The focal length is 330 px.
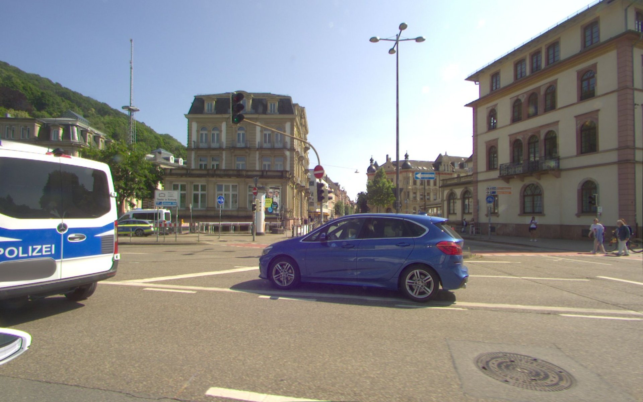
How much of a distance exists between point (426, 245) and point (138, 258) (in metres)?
10.9

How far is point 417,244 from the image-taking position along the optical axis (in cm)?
580

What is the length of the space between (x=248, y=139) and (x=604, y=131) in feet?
125

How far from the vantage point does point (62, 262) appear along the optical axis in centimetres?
464

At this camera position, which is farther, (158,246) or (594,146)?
(594,146)

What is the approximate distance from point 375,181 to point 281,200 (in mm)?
42552

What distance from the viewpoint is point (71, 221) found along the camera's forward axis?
4.75 meters

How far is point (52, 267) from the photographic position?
14.9 ft

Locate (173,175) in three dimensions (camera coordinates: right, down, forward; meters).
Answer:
(-17.47, -3.62, 38.83)

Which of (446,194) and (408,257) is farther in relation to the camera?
(446,194)

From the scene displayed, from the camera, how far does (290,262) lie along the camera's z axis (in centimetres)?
663

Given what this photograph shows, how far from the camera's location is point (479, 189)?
33384 millimetres

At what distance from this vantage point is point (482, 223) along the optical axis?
3298 centimetres

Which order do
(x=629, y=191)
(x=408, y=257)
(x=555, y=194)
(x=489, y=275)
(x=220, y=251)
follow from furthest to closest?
1. (x=555, y=194)
2. (x=629, y=191)
3. (x=220, y=251)
4. (x=489, y=275)
5. (x=408, y=257)

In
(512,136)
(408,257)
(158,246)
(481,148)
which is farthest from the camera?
(481,148)

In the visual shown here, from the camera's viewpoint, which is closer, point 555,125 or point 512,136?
point 555,125

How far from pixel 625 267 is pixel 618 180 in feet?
47.7

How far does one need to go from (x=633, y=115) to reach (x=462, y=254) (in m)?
24.3

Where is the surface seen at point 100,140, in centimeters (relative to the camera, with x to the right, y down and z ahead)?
(-3278, -952, 4876)

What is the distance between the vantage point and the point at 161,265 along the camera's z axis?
10.2m

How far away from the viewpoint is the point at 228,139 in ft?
152

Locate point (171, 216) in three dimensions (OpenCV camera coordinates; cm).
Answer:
(-1536, 88, 3350)

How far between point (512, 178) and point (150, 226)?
3255 cm
